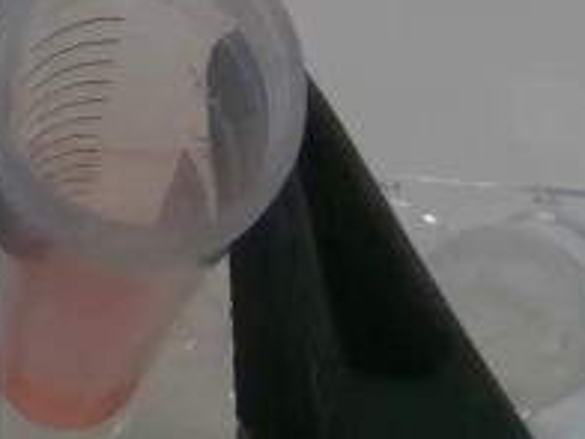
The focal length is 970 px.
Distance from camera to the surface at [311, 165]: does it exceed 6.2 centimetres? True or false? true
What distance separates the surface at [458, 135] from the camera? 35.3 centimetres
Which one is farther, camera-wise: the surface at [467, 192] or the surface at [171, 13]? the surface at [467, 192]
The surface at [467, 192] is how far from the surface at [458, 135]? 2.3 centimetres
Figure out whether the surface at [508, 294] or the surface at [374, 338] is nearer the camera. the surface at [374, 338]
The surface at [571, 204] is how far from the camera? 34.8 centimetres
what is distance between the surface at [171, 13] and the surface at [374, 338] 4.3 centimetres
